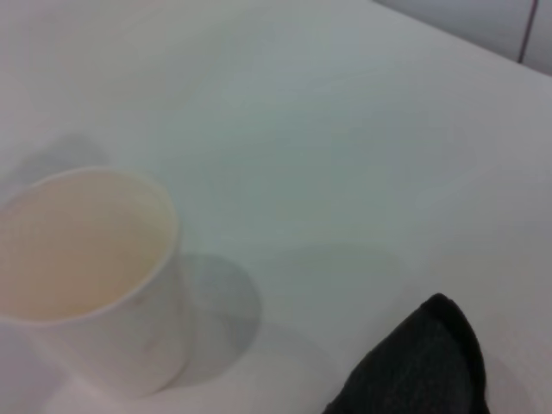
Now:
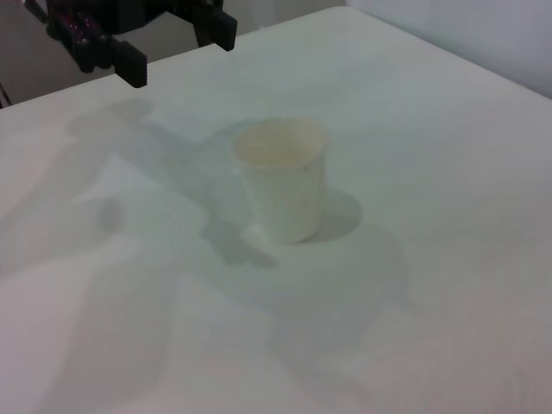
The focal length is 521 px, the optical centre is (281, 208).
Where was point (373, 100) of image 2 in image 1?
[260, 85]
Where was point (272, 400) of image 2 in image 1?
out of view
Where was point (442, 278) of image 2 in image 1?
out of view
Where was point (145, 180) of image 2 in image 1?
out of view
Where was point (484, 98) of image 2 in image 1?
[414, 65]
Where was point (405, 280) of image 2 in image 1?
out of view
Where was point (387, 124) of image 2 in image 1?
[289, 125]
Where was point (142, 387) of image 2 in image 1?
out of view
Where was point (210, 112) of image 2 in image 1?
[9, 134]
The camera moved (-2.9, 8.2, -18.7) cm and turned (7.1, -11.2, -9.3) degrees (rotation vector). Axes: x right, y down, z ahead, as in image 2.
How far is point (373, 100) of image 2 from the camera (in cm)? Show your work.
In image 1: (260, 85)
Lens distortion: small
With the camera's turn undone = (260, 85) rotated by (-7.1, 11.2, 9.3) degrees = (376, 157)
Parallax in y = 157 - 100 = 57 px
Pixels from centre = 157 - 208 = -51 px
Depth = (focal length * move down - pixels from centre * move ahead) / parallax = (521 * 8.2 - (-51) * (-18.7)) / 57 = (4272.2 - 953.7) / 57 = 3318.5 / 57 = 58.2 cm
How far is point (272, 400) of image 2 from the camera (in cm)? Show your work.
In image 1: out of view, so can't triangulate
Estimated depth ~ 31.7 cm
